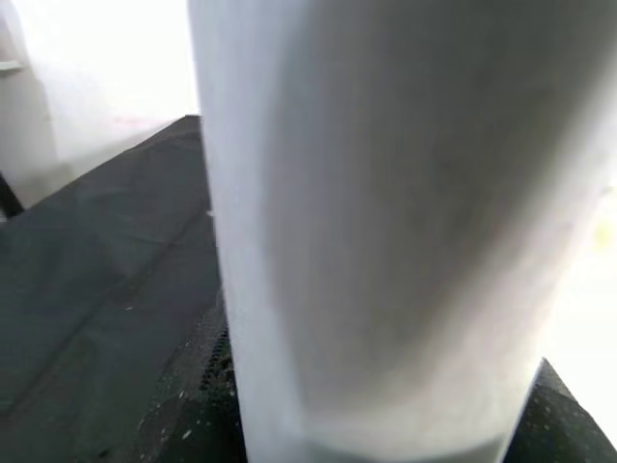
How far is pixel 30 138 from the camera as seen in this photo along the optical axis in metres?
0.854

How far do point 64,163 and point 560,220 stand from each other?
100.2 cm

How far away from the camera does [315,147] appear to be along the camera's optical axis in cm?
4.5

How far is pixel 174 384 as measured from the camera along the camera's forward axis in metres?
0.064

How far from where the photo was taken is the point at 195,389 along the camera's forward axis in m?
0.063

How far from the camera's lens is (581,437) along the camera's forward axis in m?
0.060

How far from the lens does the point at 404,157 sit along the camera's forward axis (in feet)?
0.144

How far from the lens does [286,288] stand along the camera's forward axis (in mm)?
54

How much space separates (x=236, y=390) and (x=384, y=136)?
0.152ft

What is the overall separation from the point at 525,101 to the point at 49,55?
1000 mm

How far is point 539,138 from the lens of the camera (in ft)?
0.143

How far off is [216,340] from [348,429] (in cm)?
2.7

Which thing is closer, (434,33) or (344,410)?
(434,33)

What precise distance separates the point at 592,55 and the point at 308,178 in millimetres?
32

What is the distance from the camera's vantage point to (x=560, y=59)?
40 mm

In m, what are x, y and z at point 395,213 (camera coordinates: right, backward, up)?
(0.010, -0.047, 0.002)

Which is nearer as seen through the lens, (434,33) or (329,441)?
(434,33)

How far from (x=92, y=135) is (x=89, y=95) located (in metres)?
0.083

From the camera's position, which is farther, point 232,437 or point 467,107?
point 232,437

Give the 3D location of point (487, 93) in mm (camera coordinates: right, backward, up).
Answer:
(19, -41, 14)

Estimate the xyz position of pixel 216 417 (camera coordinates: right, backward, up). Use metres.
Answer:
(-0.014, -0.061, -0.030)
